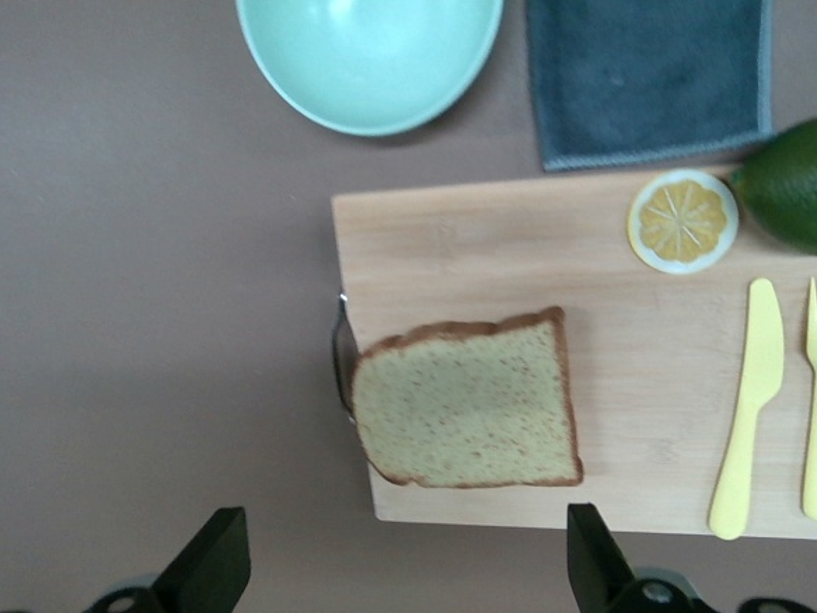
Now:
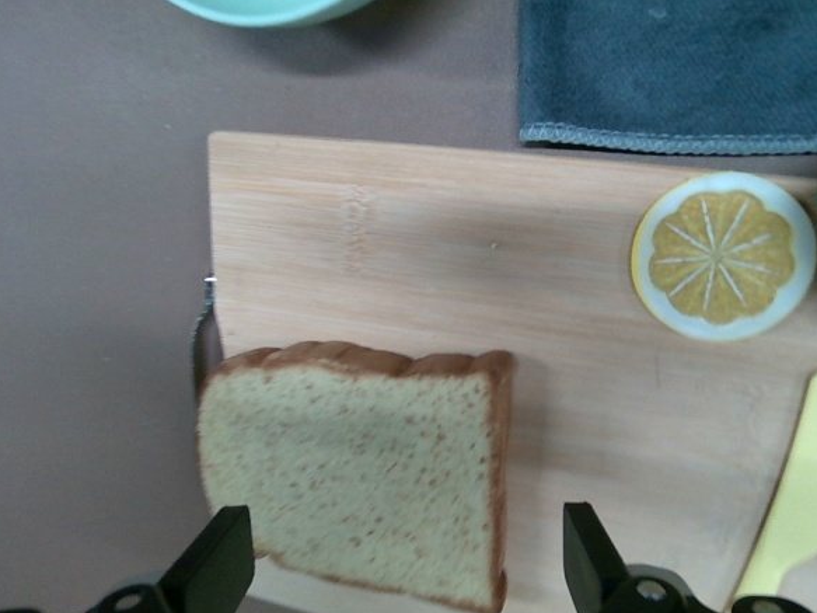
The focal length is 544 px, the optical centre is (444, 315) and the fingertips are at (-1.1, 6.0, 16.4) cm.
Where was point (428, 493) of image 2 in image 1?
[522, 408]
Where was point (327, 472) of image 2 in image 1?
[450, 410]
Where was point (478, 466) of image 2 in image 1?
[554, 383]
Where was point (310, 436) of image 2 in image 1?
[436, 388]
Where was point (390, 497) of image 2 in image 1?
[497, 417]
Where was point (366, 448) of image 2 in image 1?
[476, 387]
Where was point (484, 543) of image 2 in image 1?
[565, 434]
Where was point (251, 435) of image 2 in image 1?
[393, 396]
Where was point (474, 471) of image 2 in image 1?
[551, 387]
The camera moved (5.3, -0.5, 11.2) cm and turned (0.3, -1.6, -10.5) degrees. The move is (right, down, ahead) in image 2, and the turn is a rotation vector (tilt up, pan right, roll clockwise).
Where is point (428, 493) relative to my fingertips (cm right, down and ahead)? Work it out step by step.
Match in image 1: (522, 408)
Lens distortion: small
Without the rotation = (522, 408) rotated by (-0.3, 1.6, 10.5) degrees = (519, 425)
Shift in x = 519 − 428 = 91 px
Pixels from centre = 519 − 444 = 75 px
Depth = (focal length × move right − pixels from centre × move ahead) / shift = (544 × 5.3 − 75 × 11.2) / 91 = (2883.2 − 840) / 91 = 2043.2 / 91 = 22.5 cm
Right of the camera = (x − centre x) × depth / focal length = (428 − 444) × 22.5 / 544 = -0.7 cm
Down from the camera = (y − centre y) × depth / focal length = (493 − 315) × 22.5 / 544 = 7.4 cm
Offset = (right, down, depth) − fingertips = (-0.7, 7.4, 22.5) − (-1.1, 6.0, 16.4) = (0.4, 1.4, 6.1) cm
Would closing now pinch that exact spot? no
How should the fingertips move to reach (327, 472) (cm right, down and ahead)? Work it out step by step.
Match in image 1: (450, 410)
Lens distortion: small
Without the rotation = (450, 410) rotated by (-0.3, 1.6, 10.5) degrees = (447, 414)
Shift in x = 447 − 327 = 120 px
Pixels from centre = 447 − 444 = 3 px
Depth = (focal length × move right − pixels from centre × move ahead) / shift = (544 × 5.3 − 3 × 11.2) / 120 = (2883.2 − 33.6) / 120 = 2849.6 / 120 = 23.7 cm
Right of the camera = (x − centre x) × depth / focal length = (327 − 444) × 23.7 / 544 = -5.1 cm
Down from the camera = (y − centre y) × depth / focal length = (472 − 315) × 23.7 / 544 = 6.8 cm
Offset = (right, down, depth) − fingertips = (-5.1, 6.8, 23.7) − (-1.1, 6.0, 16.4) = (-4.0, 0.8, 7.3) cm
Would closing now pinch that exact spot? no
